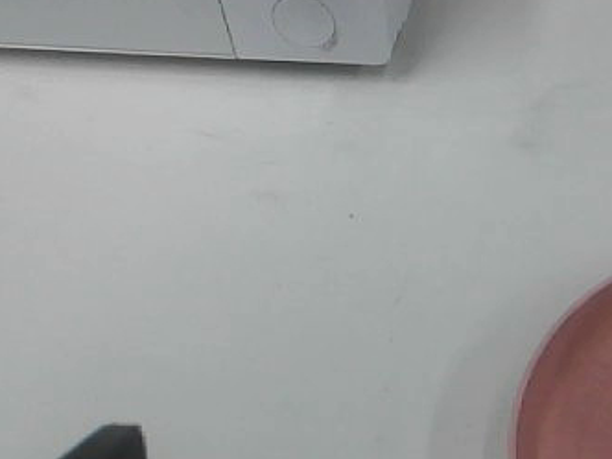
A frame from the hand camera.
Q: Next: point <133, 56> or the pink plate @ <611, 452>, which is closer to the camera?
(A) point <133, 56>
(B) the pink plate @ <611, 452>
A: (B) the pink plate @ <611, 452>
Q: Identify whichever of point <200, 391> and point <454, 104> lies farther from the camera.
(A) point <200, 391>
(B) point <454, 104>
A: (B) point <454, 104>
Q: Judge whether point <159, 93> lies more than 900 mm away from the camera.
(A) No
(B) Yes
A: (A) No
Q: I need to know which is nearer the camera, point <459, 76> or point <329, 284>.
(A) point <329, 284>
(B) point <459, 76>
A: (A) point <329, 284>
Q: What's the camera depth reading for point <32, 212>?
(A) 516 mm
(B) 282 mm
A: (A) 516 mm
